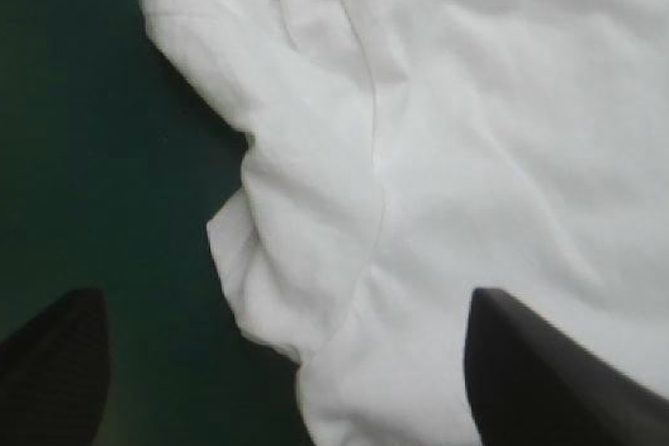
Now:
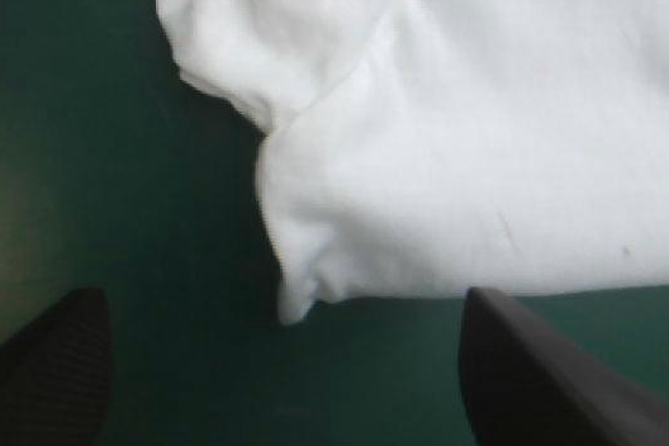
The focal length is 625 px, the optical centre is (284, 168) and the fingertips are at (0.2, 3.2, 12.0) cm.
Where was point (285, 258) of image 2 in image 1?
out of view
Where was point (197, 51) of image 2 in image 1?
[249, 317]
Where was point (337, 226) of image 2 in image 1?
[352, 421]
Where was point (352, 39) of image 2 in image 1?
[341, 300]
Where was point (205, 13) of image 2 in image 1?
[251, 293]
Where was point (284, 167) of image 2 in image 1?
[312, 388]
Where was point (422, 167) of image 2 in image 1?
[401, 374]
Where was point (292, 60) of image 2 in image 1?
[307, 316]
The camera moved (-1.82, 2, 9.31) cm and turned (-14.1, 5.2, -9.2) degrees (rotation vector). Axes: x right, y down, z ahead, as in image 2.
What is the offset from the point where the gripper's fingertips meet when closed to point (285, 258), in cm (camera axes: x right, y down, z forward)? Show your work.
Same point in image 1: out of view, so can't triangulate
Depth by eye ≈ 13.2 cm
Right of the camera = (x - centre x) * depth / focal length = (285 - 284) * 13.2 / 625 = 0.0 cm
Down from the camera = (y - centre y) * depth / focal length = (258 - 168) * 13.2 / 625 = 1.9 cm
Offset = (right, down, depth) - fingertips = (0.0, 1.9, 13.2) - (0.2, 3.2, 12.0) = (-0.2, -1.3, 1.2) cm
Between the fingers? no
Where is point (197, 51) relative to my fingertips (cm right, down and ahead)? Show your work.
Same point in image 1: (249, 317)
Lens distortion: small
Corrected for the turn = (249, 317) rotated by (14.1, -5.2, 9.2) degrees = (182, 150)
Shift in y = 150 - 51 = 99 px
Pixels from centre = 150 - 168 = -18 px
Depth = (focal length * move down - pixels from centre * move ahead) / shift = (625 * 2 - (-18) * 9.31) / 99 = (1250 - (-167.58)) / 99 = 1417.58 / 99 = 14.3 cm
Right of the camera = (x - centre x) * depth / focal length = (197 - 284) * 14.3 / 625 = -2.0 cm
Down from the camera = (y - centre y) * depth / focal length = (51 - 168) * 14.3 / 625 = -2.7 cm
Offset = (right, down, depth) - fingertips = (-2.0, -2.7, 14.3) - (0.2, 3.2, 12.0) = (-2.2, -5.9, 2.3) cm
Between the fingers? no
